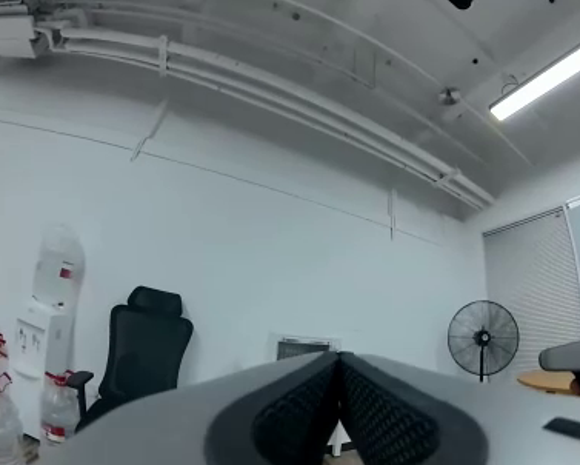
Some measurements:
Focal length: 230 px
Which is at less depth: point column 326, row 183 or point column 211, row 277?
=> point column 211, row 277
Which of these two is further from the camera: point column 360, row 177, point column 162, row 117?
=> point column 360, row 177
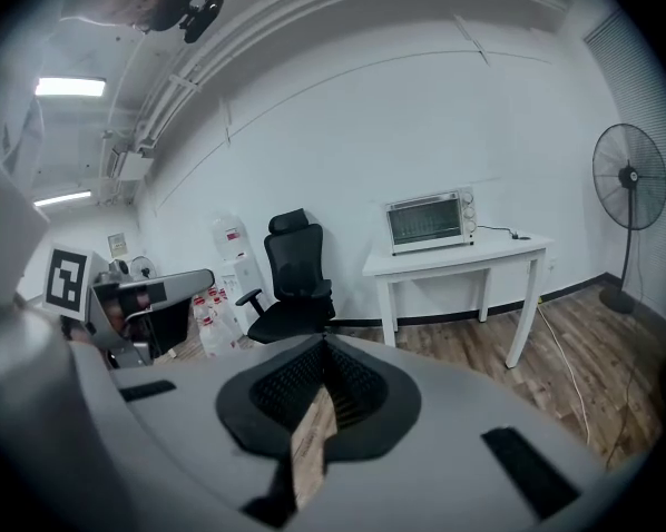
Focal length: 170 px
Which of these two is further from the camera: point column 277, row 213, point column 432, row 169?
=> point column 277, row 213
